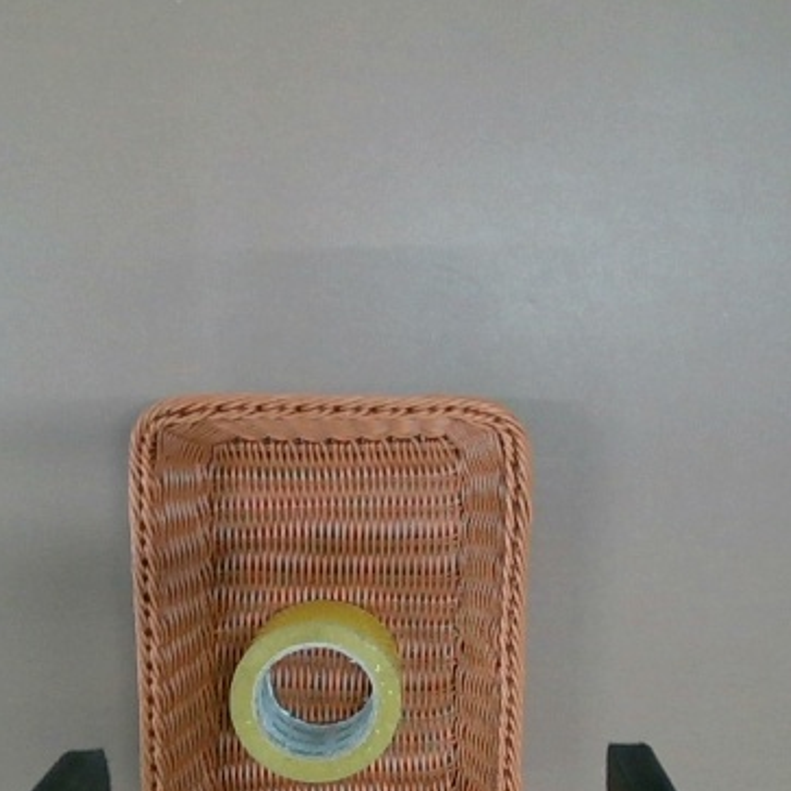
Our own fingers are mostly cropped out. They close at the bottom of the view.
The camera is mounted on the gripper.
forward gap from fingertips along the gripper's axis to the basket at x=378, y=504: 41.3 centimetres.
fingertip approach offset of the tape at x=301, y=750: 38.0 centimetres.
lateral move to align with the tape at x=301, y=750: Left by 6.1 centimetres.
